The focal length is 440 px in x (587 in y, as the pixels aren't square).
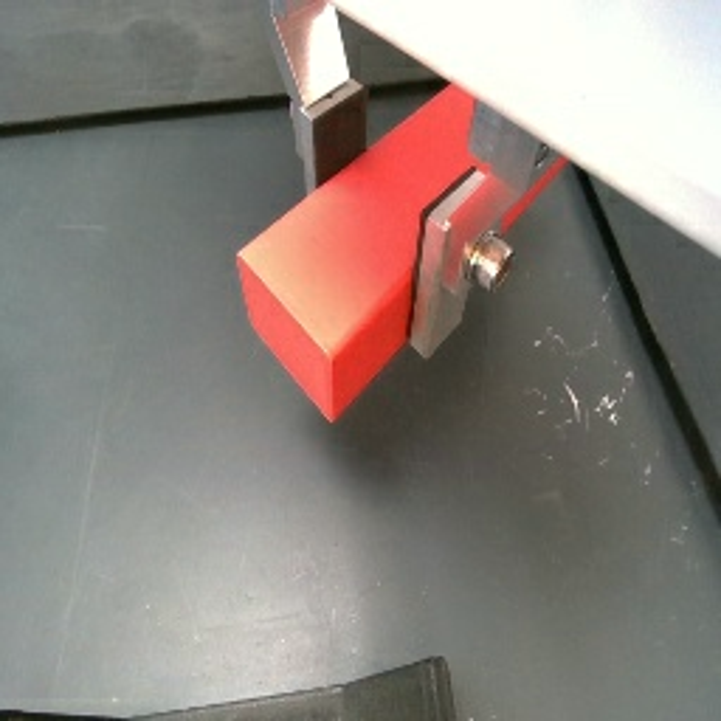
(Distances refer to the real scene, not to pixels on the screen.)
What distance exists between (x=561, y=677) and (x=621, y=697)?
1.9 cm

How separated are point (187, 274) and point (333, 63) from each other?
0.417 feet

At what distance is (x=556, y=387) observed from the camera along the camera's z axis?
196mm

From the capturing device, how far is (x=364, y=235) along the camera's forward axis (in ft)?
0.433

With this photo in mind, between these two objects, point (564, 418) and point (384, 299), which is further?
point (564, 418)

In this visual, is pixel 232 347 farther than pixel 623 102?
Yes

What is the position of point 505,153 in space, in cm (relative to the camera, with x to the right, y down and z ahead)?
(3.7, -3.8, 10.7)

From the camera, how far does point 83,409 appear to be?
0.645 ft

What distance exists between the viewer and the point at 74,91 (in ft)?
0.892

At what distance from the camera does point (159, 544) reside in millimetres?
171

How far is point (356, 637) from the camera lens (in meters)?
0.156

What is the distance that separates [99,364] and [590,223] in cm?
25.5

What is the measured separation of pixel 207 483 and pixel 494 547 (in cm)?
11.6

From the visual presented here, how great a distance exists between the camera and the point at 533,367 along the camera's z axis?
20.0 cm

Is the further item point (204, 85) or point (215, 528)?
point (204, 85)

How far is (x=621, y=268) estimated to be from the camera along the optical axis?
0.726 feet

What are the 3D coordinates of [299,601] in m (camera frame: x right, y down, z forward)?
(-0.019, 0.066, 0.162)

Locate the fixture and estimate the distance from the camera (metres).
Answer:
(353,697), 0.138 metres
